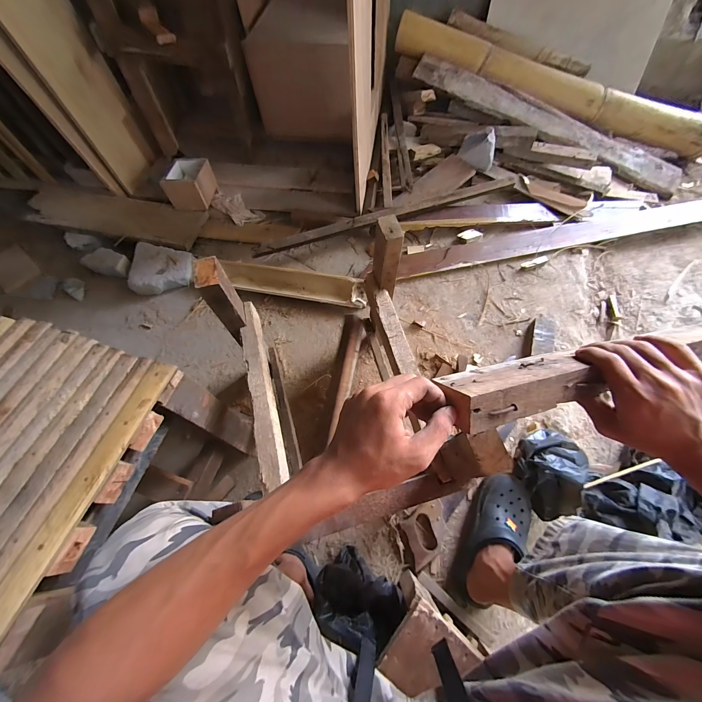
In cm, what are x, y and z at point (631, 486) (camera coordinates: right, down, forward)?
(65.7, 31.8, 69.6)

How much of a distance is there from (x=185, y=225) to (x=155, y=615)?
4.047 feet

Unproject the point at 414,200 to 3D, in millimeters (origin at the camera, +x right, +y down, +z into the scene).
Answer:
(228, -544, 1071)

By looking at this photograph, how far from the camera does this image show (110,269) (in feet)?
3.39

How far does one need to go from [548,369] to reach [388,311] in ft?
1.15

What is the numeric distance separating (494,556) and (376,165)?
1.27 metres

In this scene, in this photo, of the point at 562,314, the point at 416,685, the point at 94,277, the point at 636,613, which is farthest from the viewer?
the point at 94,277

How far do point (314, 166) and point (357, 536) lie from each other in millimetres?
1269

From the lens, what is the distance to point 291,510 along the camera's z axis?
0.24 m

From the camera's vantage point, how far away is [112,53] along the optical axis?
3.100 ft

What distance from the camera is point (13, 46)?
0.81 metres

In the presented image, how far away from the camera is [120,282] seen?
1065 millimetres

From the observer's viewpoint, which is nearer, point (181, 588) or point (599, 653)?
point (181, 588)

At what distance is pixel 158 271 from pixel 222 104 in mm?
1025

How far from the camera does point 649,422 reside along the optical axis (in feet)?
0.92

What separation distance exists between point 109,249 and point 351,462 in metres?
1.23

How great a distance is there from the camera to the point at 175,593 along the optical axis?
0.685ft

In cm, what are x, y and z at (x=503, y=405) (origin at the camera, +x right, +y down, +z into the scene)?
(14.0, 5.1, 27.4)

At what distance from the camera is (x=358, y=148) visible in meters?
0.87

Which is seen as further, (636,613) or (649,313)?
(649,313)

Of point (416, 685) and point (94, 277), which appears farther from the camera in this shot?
point (94, 277)

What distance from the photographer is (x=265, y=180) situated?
116.1 cm

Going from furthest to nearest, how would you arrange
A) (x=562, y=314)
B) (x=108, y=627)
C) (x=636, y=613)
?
(x=562, y=314) > (x=636, y=613) > (x=108, y=627)
